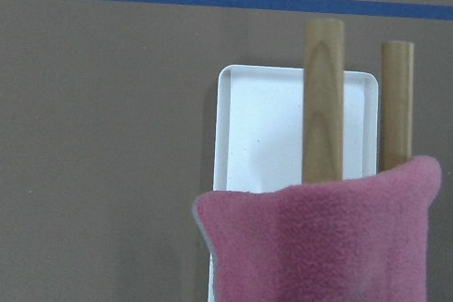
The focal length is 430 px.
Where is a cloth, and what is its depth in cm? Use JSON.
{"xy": [306, 253], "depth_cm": 13.7}
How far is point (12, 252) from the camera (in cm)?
25.9
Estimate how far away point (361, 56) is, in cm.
29.8
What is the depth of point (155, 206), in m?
0.273
